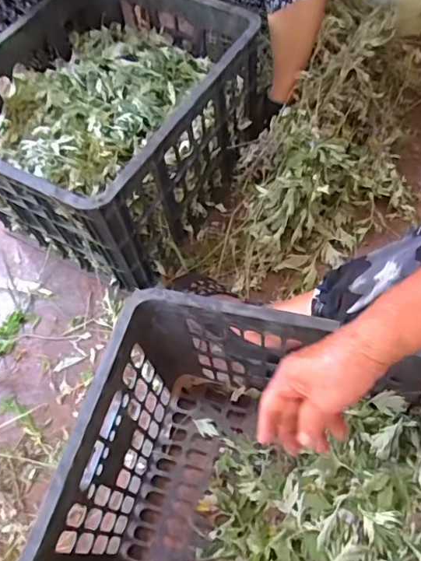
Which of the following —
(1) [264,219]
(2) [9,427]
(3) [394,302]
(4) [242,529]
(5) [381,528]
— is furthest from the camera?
(1) [264,219]

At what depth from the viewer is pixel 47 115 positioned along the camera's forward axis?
87.4 centimetres

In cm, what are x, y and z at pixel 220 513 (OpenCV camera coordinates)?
(1.5, 32.4, 65.5)

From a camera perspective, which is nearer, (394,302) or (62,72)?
(394,302)

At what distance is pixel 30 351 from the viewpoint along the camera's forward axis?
2.780 feet

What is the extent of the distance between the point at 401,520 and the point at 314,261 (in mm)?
473

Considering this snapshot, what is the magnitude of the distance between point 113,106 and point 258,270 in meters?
0.379

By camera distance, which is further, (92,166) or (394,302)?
(92,166)

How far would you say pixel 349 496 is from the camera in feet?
1.788

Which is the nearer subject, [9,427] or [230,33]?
[9,427]

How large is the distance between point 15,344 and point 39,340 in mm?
41

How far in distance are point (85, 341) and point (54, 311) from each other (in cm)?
9.3

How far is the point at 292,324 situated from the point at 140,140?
459mm

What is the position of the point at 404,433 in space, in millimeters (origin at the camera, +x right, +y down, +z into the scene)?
(250, 196, 592)

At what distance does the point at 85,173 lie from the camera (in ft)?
2.597

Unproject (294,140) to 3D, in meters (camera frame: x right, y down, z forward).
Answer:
(0.151, -0.245, 0.861)

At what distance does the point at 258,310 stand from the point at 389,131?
61.1 centimetres

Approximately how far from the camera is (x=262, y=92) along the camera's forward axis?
1064 millimetres

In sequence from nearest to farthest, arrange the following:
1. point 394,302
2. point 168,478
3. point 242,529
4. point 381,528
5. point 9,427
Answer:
point 394,302 < point 381,528 < point 242,529 < point 168,478 < point 9,427

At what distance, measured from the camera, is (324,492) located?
56.6cm

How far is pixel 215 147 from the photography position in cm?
90.2

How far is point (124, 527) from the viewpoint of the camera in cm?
66.1

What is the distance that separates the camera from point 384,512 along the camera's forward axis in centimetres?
51.7
